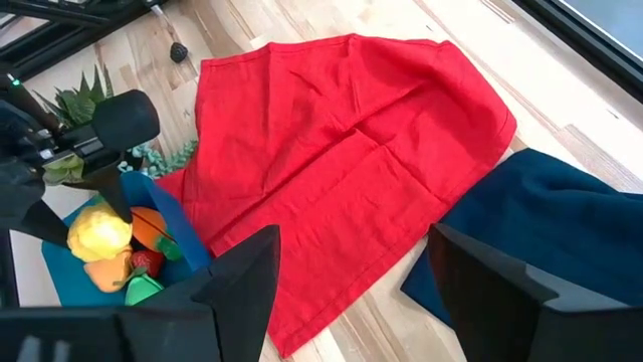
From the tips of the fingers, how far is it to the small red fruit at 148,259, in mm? 322
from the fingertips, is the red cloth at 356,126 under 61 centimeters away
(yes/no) Yes
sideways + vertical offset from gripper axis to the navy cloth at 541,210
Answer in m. right by 0.189, down by 0.077
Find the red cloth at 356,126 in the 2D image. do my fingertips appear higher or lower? Lower
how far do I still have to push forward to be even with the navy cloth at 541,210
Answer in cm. 18.0
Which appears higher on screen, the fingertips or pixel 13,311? The fingertips
